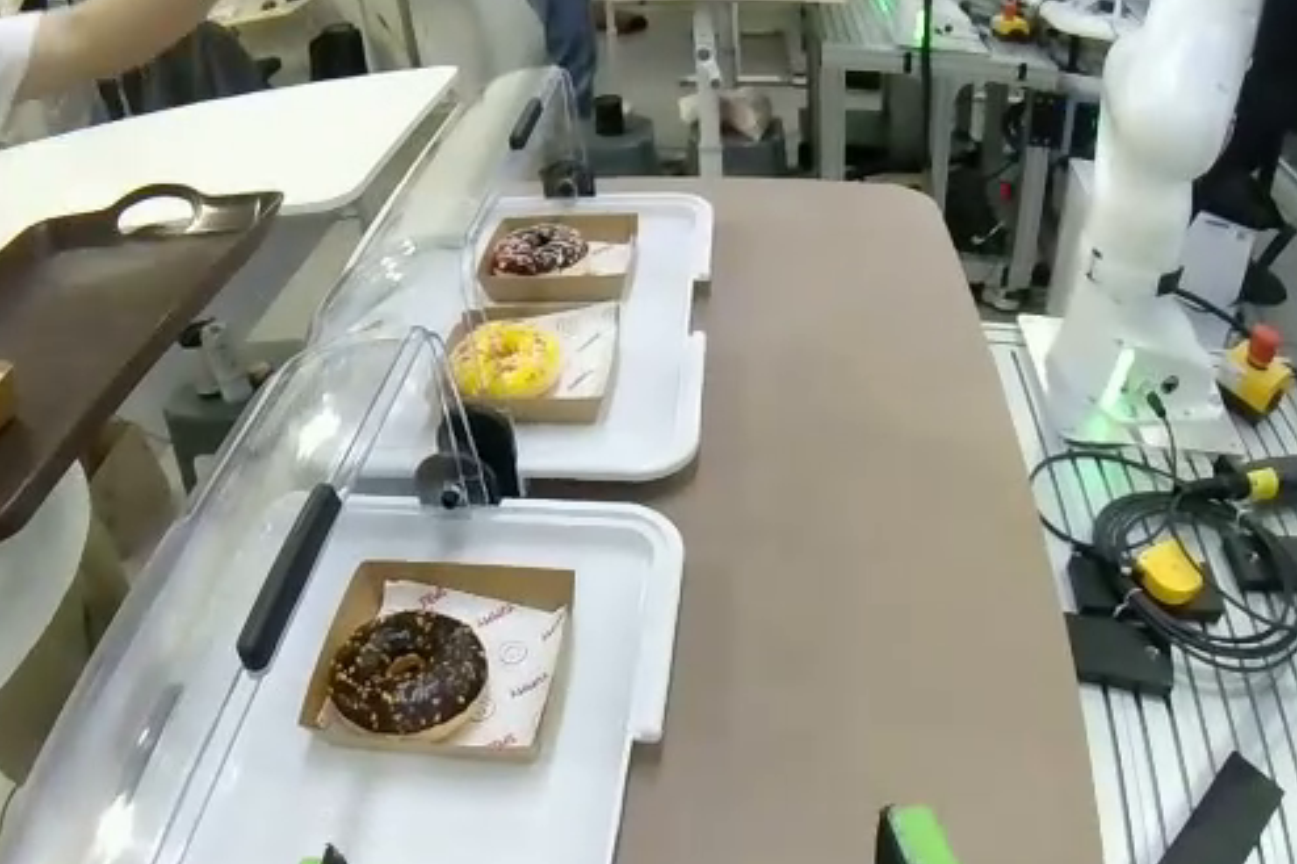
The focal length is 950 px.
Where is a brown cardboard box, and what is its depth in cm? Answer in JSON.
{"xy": [529, 586], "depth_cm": 59.1}
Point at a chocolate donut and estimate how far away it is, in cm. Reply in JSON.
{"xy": [408, 678], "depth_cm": 54.2}
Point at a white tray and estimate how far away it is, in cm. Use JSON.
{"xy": [484, 862], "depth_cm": 47.8}
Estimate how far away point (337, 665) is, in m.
0.547
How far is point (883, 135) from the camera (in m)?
2.710
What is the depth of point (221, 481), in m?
0.483
